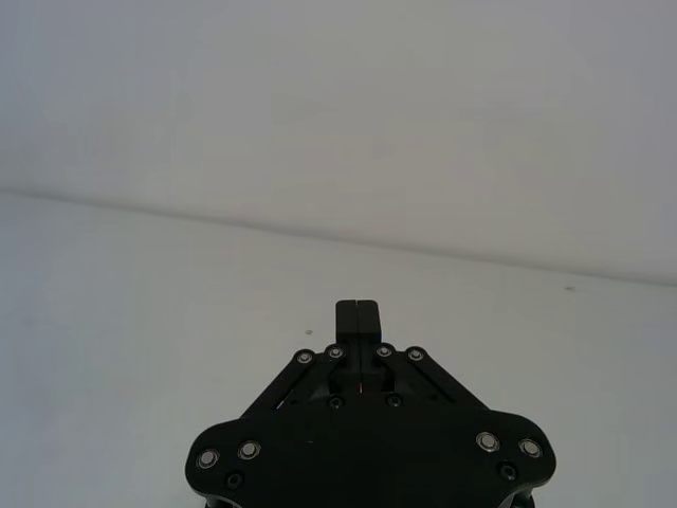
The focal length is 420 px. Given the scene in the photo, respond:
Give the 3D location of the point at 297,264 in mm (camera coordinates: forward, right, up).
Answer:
(461, -47, -11)

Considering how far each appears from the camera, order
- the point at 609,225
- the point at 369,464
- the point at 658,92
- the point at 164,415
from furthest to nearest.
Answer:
1. the point at 609,225
2. the point at 658,92
3. the point at 164,415
4. the point at 369,464

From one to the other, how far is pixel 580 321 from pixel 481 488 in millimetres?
362

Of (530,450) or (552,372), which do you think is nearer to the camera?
(530,450)

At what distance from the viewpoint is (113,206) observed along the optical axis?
586 mm

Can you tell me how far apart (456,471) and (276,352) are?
26.3cm

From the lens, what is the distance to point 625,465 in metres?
0.274

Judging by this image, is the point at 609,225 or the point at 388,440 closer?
the point at 388,440

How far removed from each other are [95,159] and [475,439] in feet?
1.970

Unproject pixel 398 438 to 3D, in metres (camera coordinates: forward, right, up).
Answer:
(0.104, 0.014, -0.046)

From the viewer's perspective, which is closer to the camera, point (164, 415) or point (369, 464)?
point (369, 464)

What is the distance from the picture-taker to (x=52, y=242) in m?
0.488

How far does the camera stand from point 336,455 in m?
0.100

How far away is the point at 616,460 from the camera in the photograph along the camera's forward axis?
0.276m

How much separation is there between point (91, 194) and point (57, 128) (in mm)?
94

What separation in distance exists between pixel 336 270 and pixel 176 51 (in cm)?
29.3

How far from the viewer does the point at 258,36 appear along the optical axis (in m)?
0.415

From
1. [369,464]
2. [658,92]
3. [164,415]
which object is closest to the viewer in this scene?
[369,464]

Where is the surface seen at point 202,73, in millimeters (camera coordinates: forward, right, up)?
(450, -150, 196)

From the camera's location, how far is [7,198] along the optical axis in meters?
0.586

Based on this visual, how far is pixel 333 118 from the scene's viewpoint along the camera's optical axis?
0.440 metres

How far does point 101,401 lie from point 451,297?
0.314 m

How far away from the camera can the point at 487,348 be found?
0.358m
